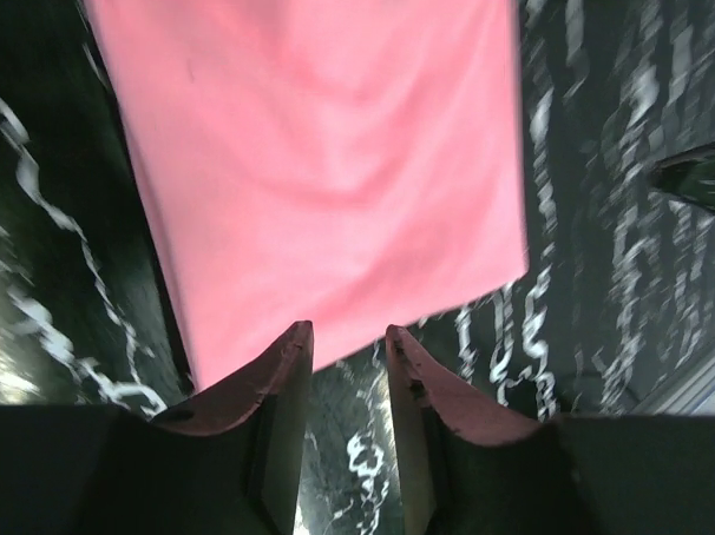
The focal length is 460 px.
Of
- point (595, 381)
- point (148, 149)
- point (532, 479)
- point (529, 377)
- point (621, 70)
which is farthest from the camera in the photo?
point (595, 381)

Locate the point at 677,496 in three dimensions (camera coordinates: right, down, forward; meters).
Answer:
(0.022, 0.016, 0.031)

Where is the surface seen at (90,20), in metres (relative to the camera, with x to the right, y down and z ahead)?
(-0.094, -0.087, 0.161)

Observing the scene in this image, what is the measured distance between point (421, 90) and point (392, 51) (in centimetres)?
2.7

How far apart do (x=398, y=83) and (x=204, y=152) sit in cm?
10.3

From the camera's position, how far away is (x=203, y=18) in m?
0.173

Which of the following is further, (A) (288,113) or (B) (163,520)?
(A) (288,113)

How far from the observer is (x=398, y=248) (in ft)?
0.802

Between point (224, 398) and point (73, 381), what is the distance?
144 millimetres

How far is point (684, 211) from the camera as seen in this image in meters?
0.459

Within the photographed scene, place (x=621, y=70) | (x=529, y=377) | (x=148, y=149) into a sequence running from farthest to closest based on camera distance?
(x=529, y=377) > (x=621, y=70) > (x=148, y=149)

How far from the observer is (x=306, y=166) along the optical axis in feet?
0.680

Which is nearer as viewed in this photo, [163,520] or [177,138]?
[163,520]

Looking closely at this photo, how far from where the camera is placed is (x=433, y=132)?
25.0 centimetres

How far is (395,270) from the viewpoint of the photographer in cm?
24.7

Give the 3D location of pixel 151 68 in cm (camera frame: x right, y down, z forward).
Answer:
(-7.6, -7.4, 17.0)

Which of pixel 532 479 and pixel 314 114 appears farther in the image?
pixel 314 114

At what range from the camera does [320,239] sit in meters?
0.217

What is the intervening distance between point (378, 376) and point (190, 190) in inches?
6.41

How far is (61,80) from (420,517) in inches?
7.13

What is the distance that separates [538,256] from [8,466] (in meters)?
0.352

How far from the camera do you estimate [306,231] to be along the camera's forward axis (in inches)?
8.32

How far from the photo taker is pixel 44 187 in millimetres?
168
